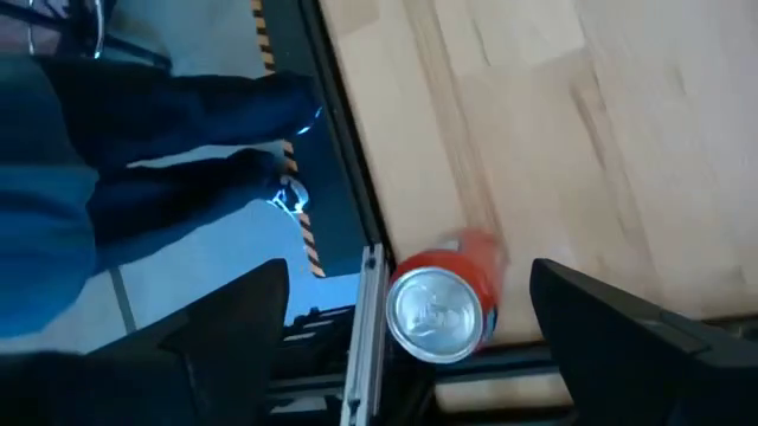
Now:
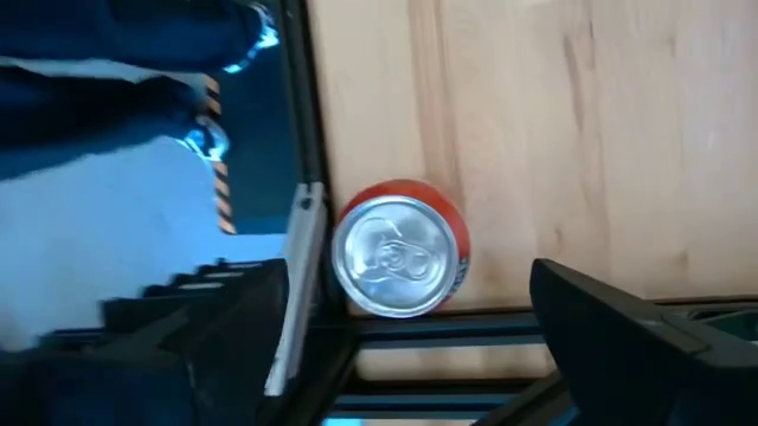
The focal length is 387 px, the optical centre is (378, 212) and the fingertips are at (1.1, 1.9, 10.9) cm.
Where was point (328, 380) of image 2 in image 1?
[405, 415]
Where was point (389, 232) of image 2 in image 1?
[426, 296]
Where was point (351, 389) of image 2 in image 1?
[428, 423]
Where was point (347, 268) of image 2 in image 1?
[400, 326]
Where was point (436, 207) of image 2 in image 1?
[460, 273]
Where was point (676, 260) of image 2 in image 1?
[730, 276]
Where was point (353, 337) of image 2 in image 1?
[426, 375]
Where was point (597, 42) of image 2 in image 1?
[603, 85]
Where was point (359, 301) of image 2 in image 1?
[412, 351]
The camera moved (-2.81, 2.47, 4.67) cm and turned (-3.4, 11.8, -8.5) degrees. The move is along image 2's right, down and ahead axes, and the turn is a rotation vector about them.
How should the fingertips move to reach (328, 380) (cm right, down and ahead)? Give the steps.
Match in image 1: (405, 415)
Lens distortion: small
Corrected for the turn = (405, 415) rotated by (3.4, -11.8, 8.5) degrees = (297, 385)
Parallax in x = 297 - 328 = -31 px
Pixels from centre = 297 - 378 = -81 px
Depth = (focal length * move right - pixels from centre * move ahead) / parallax = (387 * (-2.81) - (-81) * 4.67) / (-31) = (-1087.47 - (-378.27)) / (-31) = -709.2 / (-31) = 22.9 cm
Right of the camera = (x - centre x) * depth / focal length = (328 - 378) * 22.9 / 387 = -3.0 cm
Down from the camera = (y - centre y) * depth / focal length = (380 - 212) * 22.9 / 387 = 9.9 cm
From the fingertips = (right, down, depth) - fingertips = (-3.0, 9.9, 22.9) - (1.1, 1.9, 10.9) = (-4.1, 8.0, 12.0) cm
If I closed now, would that point be between the fingertips? no
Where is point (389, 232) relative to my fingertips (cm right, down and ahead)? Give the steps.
Match in image 1: (426, 296)
Lens distortion: small
Corrected for the turn = (426, 296) rotated by (3.4, -11.8, 8.5) degrees = (335, 272)
Parallax in x = 335 - 389 = -54 px
Pixels from centre = 335 - 378 = -43 px
Depth = (focal length * move right - pixels from centre * move ahead) / parallax = (387 * (-2.81) - (-43) * 4.67) / (-54) = (-1087.47 - (-200.81)) / (-54) = -886.66 / (-54) = 16.4 cm
Right of the camera = (x - centre x) * depth / focal length = (389 - 378) * 16.4 / 387 = 0.5 cm
Down from the camera = (y - centre y) * depth / focal length = (232 - 212) * 16.4 / 387 = 0.8 cm
From the fingertips = (right, down, depth) - fingertips = (0.5, 0.8, 16.4) - (1.1, 1.9, 10.9) = (-0.6, -1.1, 5.5) cm
If I closed now, would that point be between the fingertips? no
